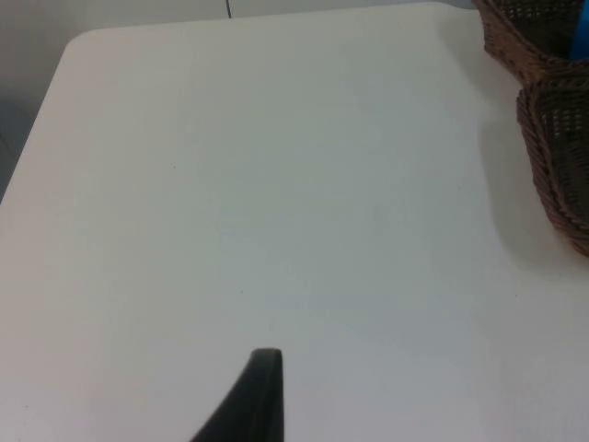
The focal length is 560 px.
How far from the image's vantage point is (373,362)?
427 mm

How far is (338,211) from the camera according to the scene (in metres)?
0.525

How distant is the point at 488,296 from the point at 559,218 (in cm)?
8.1

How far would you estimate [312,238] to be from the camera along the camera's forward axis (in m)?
0.506

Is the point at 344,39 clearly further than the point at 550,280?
Yes

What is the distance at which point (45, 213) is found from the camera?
0.549 m

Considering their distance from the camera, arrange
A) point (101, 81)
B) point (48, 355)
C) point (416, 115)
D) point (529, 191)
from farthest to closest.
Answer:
point (101, 81) > point (416, 115) > point (529, 191) > point (48, 355)

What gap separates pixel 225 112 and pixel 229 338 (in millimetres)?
282

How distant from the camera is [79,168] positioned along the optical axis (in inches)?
23.04

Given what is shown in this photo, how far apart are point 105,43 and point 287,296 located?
0.461 metres

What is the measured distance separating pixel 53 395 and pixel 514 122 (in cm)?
49.4

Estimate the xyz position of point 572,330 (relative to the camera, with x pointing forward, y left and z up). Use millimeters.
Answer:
(432, -209, -75)

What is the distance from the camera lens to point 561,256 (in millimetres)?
475

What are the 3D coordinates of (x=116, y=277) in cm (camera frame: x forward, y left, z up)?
(49.5, 15.8, -4.0)

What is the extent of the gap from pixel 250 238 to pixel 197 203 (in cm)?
7.1

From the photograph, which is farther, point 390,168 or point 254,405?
point 390,168

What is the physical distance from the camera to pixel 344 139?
586 millimetres

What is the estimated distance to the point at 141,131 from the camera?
0.617 m

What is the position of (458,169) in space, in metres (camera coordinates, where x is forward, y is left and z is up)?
(0.547, -0.155, 0.059)

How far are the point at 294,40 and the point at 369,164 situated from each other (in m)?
0.237

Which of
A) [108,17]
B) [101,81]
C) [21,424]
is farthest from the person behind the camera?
[108,17]

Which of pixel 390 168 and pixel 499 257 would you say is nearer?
pixel 499 257

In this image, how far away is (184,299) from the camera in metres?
0.475
